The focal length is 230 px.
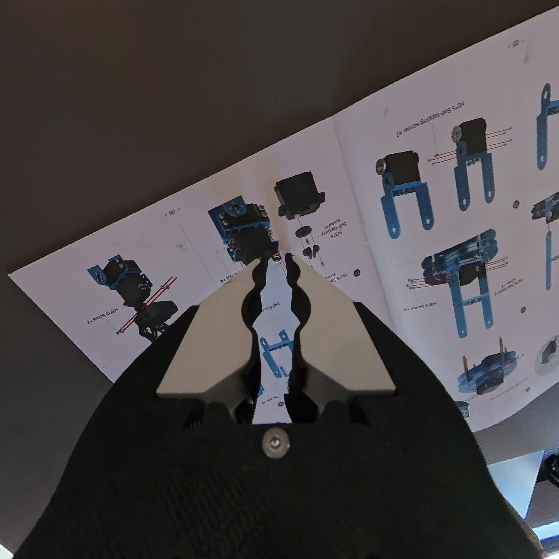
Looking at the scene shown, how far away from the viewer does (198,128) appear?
12.7cm

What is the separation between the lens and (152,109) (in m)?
0.121

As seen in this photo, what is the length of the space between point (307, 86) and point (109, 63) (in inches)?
3.87

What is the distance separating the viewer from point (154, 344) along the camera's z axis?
7.9 cm

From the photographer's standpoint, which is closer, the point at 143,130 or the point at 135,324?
the point at 143,130

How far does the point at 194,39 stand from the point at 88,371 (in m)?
0.212

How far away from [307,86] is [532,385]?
306mm

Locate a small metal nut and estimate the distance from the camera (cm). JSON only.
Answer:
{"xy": [276, 258], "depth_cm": 15.5}

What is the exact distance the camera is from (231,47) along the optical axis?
11.7 centimetres

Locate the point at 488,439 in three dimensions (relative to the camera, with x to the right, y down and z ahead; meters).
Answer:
(0.225, 0.172, 0.252)

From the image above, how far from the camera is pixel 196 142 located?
5.06 inches

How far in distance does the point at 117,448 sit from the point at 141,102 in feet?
0.487

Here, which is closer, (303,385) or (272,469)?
(272,469)

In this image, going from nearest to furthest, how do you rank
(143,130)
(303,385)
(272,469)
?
1. (272,469)
2. (303,385)
3. (143,130)

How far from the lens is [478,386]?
198 millimetres

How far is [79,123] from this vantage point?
0.119m

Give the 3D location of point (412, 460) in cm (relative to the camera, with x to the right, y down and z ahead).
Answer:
(2.7, 3.7, 4.7)

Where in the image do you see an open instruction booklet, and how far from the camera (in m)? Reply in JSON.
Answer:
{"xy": [378, 242], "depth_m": 0.156}

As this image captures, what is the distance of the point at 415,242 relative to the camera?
0.153 meters
